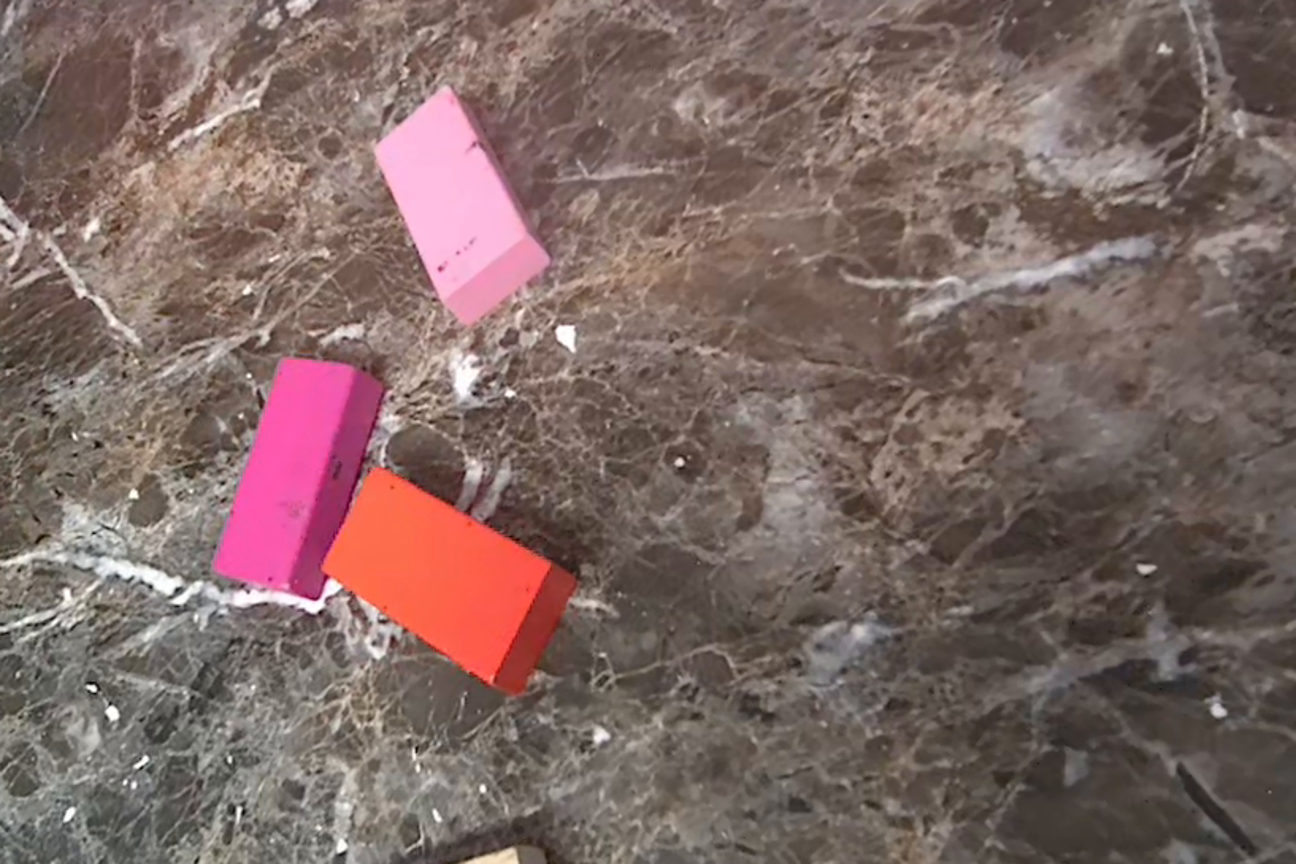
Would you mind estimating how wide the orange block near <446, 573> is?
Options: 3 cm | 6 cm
3 cm
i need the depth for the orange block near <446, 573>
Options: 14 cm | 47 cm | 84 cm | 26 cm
26 cm
